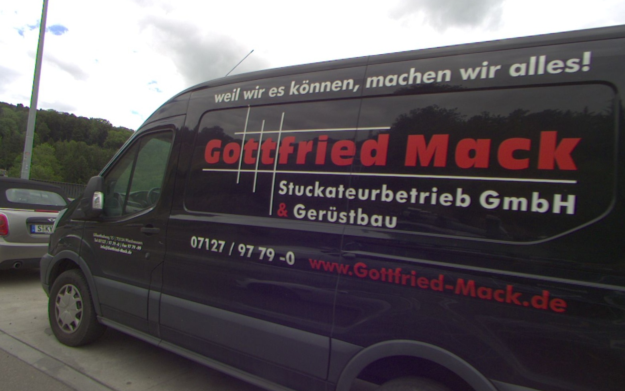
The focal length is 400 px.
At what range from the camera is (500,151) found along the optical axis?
1951mm

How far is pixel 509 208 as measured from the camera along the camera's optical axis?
1.87 metres

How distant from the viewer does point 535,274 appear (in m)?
1.79

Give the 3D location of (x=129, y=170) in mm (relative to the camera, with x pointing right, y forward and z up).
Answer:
(-1518, 3264, 198)

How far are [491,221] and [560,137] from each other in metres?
0.47

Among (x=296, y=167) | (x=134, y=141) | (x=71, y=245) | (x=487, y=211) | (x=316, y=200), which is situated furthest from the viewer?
(x=71, y=245)

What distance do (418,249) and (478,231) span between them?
0.30 meters

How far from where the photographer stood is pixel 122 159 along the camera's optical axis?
11.5ft

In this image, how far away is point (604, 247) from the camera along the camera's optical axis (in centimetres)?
171

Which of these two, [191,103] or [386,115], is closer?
[386,115]

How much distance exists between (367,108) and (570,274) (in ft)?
4.16

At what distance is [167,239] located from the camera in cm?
304

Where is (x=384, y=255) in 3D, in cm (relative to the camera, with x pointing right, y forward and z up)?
(39, 217, -32)

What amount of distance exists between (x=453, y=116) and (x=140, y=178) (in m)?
2.56

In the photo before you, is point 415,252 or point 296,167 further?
point 296,167

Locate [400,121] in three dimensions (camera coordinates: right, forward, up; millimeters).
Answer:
(468, 2141, 378)

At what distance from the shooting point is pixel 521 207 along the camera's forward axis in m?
1.86

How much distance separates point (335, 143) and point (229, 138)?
2.77ft

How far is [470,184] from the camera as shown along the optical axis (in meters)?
1.97

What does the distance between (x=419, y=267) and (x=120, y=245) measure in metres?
2.49

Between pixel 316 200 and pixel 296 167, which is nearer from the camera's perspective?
pixel 316 200

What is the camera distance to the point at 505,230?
189cm

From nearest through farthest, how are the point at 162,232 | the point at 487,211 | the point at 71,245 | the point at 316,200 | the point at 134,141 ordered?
the point at 487,211 < the point at 316,200 < the point at 162,232 < the point at 134,141 < the point at 71,245
